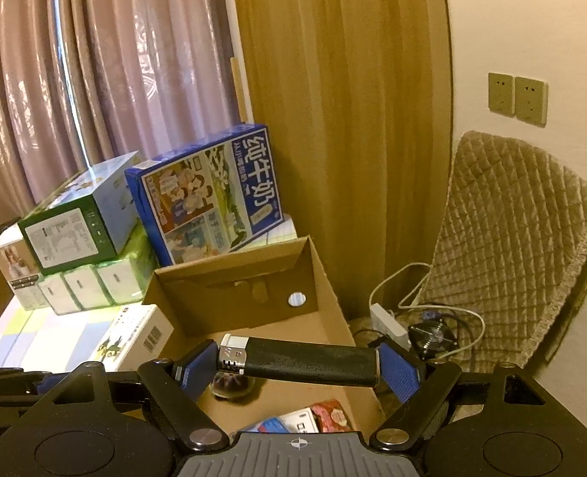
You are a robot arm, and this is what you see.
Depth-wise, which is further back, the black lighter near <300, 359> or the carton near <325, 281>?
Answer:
carton
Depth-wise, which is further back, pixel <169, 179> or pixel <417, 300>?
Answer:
pixel <417, 300>
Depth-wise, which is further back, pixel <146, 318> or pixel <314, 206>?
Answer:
pixel <314, 206>
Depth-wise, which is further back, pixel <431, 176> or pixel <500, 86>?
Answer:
pixel <431, 176>
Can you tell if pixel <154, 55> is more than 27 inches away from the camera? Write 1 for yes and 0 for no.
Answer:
1
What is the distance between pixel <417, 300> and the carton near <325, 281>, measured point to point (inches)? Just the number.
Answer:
25.5
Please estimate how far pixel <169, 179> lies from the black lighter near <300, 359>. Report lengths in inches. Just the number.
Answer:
17.8
